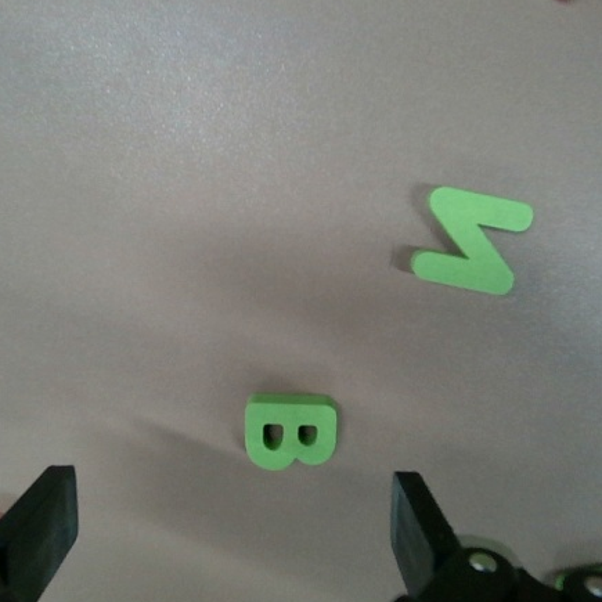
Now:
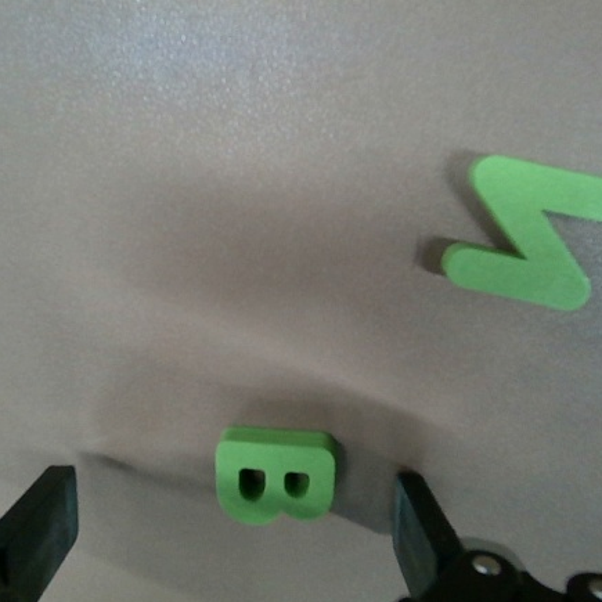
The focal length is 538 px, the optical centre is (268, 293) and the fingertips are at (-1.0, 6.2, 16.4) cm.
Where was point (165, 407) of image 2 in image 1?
[200, 382]
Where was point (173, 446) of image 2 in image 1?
[209, 410]
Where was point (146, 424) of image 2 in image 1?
[187, 393]
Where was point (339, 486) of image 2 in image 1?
[340, 437]
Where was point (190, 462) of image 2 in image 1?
[222, 423]
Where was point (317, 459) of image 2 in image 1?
[323, 414]
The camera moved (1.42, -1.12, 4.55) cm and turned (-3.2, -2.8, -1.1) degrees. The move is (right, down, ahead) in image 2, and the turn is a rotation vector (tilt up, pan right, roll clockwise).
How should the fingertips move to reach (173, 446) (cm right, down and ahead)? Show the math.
Match in image 1: (209, 410)
Lens distortion: small
Without the rotation = (209, 410) rotated by (3.2, 2.8, 1.1) degrees = (234, 378)
Shift in y = 378 - 446 = -68 px
Pixels from centre = 378 - 293 = 85 px
Depth = (focal length × move down - pixels from centre × move ahead) / shift = (538 × (-1.12) - 85 × 4.55) / (-68) = (-602.56 - 386.75) / (-68) = -989.31 / (-68) = 14.5 cm
Right of the camera = (x - centre x) × depth / focal length = (173 - 268) × 14.5 / 538 = -2.6 cm
Down from the camera = (y - centre y) × depth / focal length = (446 - 293) × 14.5 / 538 = 4.1 cm
From the fingertips = (right, down, depth) - fingertips = (-2.6, 4.1, 14.5) - (-1.0, 6.2, 16.4) = (-1.6, -2.1, -1.9) cm
Between the fingers? no
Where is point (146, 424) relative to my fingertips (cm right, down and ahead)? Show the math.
Match in image 1: (187, 393)
Lens distortion: small
Without the rotation = (187, 393) rotated by (3.2, 2.8, 1.1) degrees = (213, 360)
Shift in x = 213 - 146 = 67 px
Pixels from centre = 213 - 268 = -55 px
Depth = (focal length × move right - pixels from centre × move ahead) / shift = (538 × 1.42 - (-55) × 4.55) / 67 = (763.96 - (-250.25)) / 67 = 1014.21 / 67 = 15.1 cm
Right of the camera = (x - centre x) × depth / focal length = (146 - 268) × 15.1 / 538 = -3.4 cm
Down from the camera = (y - centre y) × depth / focal length = (424 - 293) × 15.1 / 538 = 3.7 cm
From the fingertips = (right, down, depth) - fingertips = (-3.4, 3.7, 15.1) - (-1.0, 6.2, 16.4) = (-2.4, -2.5, -1.3) cm
Between the fingers? no
